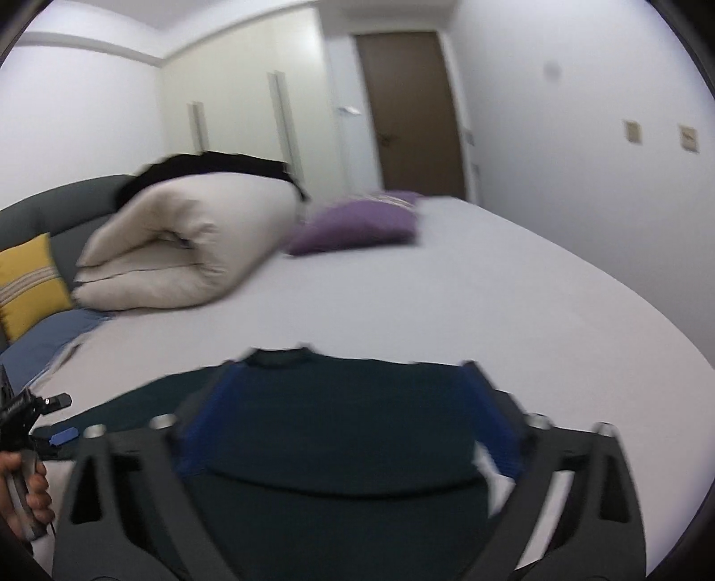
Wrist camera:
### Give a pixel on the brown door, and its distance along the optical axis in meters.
column 411, row 112, 2.26 m

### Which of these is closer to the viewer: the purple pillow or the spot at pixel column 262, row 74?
The purple pillow

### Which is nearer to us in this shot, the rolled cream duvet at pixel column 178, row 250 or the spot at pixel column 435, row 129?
The rolled cream duvet at pixel column 178, row 250

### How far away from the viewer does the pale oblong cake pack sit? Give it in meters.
Not in the image

